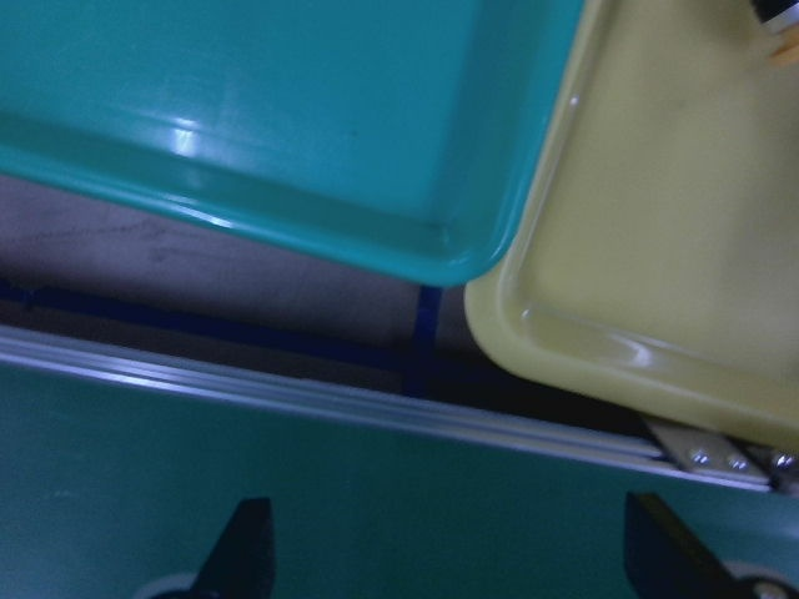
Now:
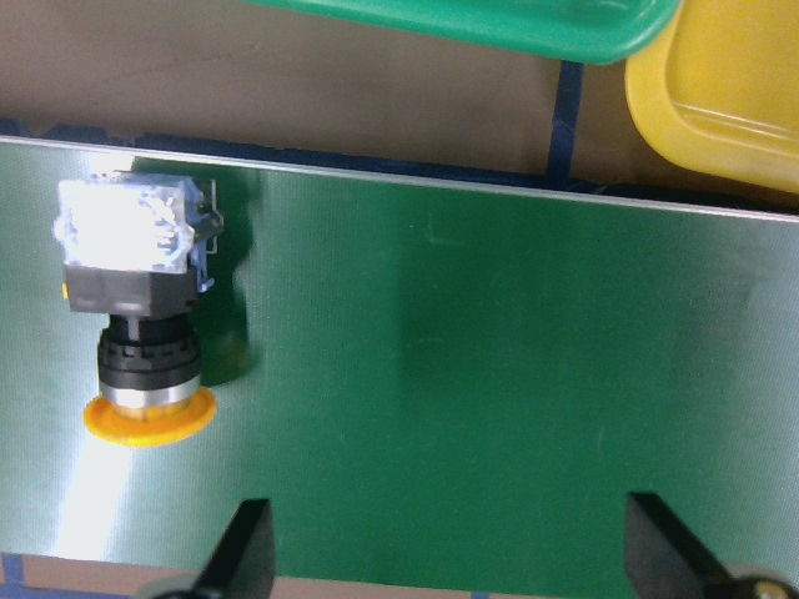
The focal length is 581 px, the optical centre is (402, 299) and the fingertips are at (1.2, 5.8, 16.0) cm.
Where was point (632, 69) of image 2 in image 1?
[470, 292]
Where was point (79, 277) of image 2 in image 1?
out of view
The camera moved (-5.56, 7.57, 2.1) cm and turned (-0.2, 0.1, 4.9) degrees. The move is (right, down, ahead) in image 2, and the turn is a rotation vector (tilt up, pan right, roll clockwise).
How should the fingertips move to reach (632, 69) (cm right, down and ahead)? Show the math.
Same point in image 1: (470, 292)
Lens distortion: small
Without the rotation = (470, 292) rotated by (0.2, -0.1, -4.9) degrees = (468, 284)
Parallax in y = 284 - 69 = 215 px
Pixels from centre = 284 - 299 = -15 px
Depth = (focal length * move down - pixels from centre * move ahead) / parallax = (581 * 7.57 - (-15) * 2.1) / 215 = (4398.17 - (-31.5)) / 215 = 4429.67 / 215 = 20.6 cm
Right of the camera = (x - centre x) * depth / focal length = (632 - 402) * 20.6 / 581 = 8.2 cm
Down from the camera = (y - centre y) * depth / focal length = (69 - 299) * 20.6 / 581 = -8.2 cm
From the fingertips = (right, down, depth) - fingertips = (8.2, -8.2, 20.6) - (1.2, 5.8, 16.0) = (7.0, -14.0, 4.6) cm
Between the fingers? no
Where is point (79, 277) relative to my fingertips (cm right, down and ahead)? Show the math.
Same point in image 1: out of view, so can't triangulate
Depth by eye ≈ 16.0 cm
Right of the camera = (x - centre x) * depth / focal length = (79 - 402) * 16.0 / 581 = -8.9 cm
Down from the camera = (y - centre y) * depth / focal length = (277 - 299) * 16.0 / 581 = -0.6 cm
From the fingertips = (right, down, depth) - fingertips = (-8.9, -0.6, 16.0) - (1.2, 5.8, 16.0) = (-10.1, -6.4, 0.0) cm
Between the fingers? no
